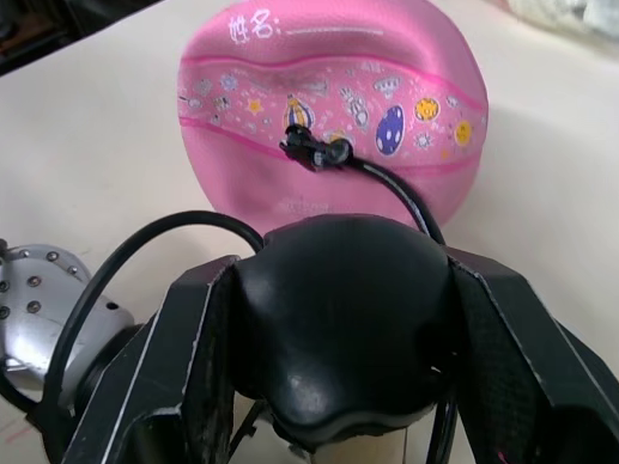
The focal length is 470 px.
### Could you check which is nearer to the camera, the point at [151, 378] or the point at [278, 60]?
point at [151, 378]

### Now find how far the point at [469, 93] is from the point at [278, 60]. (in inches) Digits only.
3.9

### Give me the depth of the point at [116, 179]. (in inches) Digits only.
15.8

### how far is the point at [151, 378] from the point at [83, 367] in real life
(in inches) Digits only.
5.7

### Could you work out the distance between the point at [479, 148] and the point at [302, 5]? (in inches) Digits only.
4.5

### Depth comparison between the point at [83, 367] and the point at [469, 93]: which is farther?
point at [469, 93]

